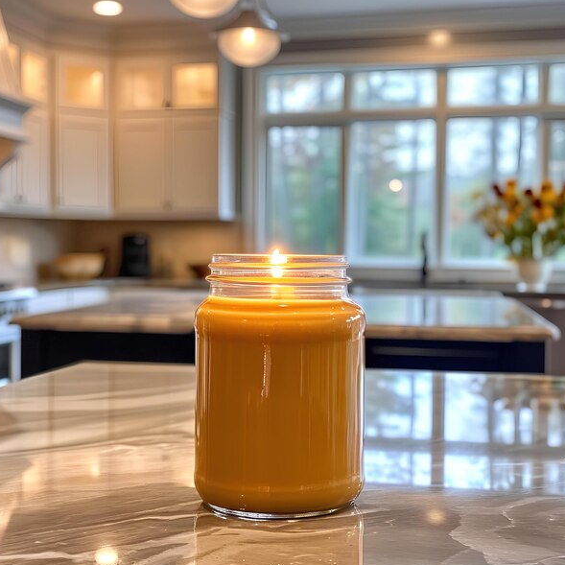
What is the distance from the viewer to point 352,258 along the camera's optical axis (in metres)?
5.46

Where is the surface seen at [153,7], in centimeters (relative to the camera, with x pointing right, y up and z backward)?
(-82, 175, -483)

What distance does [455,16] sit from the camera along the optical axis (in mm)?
4913

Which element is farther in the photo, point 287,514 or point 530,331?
point 530,331

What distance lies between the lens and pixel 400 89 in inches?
209

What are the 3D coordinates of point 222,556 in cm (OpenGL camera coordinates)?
(-4, -18, -51)

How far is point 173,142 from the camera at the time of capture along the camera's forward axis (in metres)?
5.25

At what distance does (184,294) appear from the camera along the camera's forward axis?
9.71ft

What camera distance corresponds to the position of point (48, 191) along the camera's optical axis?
508 centimetres

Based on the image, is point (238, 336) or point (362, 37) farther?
point (362, 37)

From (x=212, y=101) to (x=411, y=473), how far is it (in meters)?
4.73

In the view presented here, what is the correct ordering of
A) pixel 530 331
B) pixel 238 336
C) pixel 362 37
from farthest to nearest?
pixel 362 37 > pixel 530 331 > pixel 238 336

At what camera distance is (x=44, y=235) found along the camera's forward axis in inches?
215

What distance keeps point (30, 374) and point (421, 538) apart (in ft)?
6.30

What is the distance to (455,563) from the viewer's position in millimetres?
508

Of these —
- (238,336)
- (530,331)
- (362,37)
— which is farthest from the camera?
(362,37)

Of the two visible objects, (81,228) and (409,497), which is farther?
(81,228)

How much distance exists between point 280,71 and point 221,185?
928 millimetres

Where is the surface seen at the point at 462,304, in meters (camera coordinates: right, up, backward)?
(0.62, -0.08, -2.62)

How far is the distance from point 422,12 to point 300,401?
4.79 m

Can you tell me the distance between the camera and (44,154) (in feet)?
16.5

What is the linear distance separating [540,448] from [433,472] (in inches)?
6.7

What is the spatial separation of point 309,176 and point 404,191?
0.69 metres
